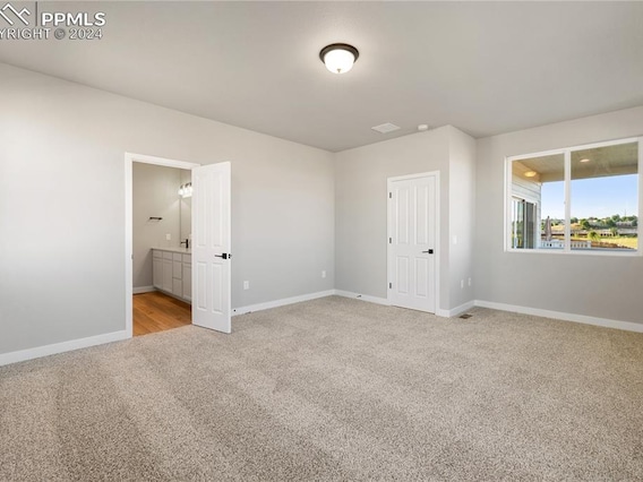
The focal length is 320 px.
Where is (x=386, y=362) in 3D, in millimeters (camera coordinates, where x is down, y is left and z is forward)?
(1152, -619, 3001)

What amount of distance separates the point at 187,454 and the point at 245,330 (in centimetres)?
224

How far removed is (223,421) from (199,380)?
26.8 inches

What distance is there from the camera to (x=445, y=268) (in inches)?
182

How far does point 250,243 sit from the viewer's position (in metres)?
4.96

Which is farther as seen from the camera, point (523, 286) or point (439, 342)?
point (523, 286)

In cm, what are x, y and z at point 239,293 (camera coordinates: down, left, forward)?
(79, 123, 480)

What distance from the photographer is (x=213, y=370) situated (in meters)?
2.85

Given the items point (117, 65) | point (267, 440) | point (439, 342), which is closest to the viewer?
point (267, 440)

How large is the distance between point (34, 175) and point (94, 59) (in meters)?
1.26

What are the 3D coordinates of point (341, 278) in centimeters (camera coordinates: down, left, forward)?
(73, -39, 614)

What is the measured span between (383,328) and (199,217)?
9.23 ft

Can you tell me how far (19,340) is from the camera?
10.0 ft

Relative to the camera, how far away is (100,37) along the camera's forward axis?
2.56 m

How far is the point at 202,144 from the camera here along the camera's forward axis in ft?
14.3

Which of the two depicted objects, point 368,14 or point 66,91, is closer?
point 368,14

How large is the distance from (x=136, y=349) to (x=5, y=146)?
7.40 feet

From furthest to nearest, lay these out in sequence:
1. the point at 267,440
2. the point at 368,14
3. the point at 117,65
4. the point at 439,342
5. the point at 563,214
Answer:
the point at 563,214 > the point at 439,342 > the point at 117,65 > the point at 368,14 > the point at 267,440

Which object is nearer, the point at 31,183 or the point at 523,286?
the point at 31,183

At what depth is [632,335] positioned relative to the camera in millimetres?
3739

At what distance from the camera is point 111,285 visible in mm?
3589

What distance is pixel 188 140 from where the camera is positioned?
166 inches

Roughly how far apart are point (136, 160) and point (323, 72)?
2.44m
